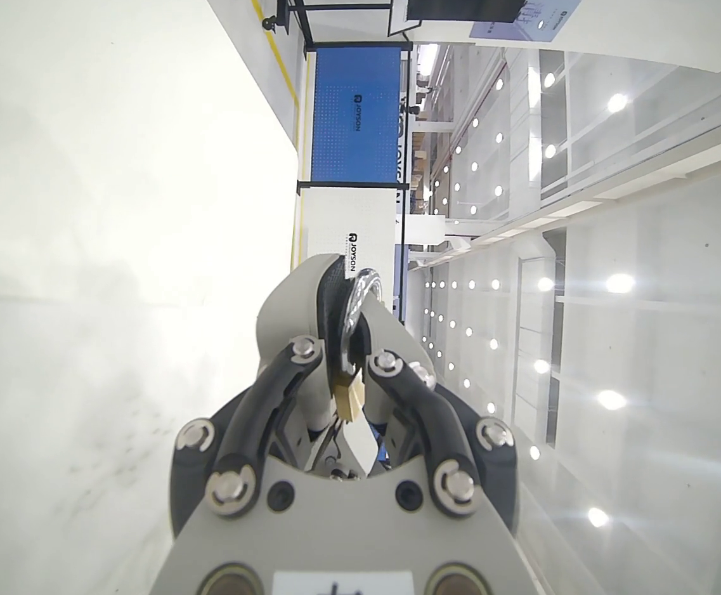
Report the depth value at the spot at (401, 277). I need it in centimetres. 332.4
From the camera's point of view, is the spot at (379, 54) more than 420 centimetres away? No.
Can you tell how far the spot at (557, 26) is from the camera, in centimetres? 256.1
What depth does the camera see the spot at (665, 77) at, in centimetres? 433.5
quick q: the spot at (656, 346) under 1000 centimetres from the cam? Yes.
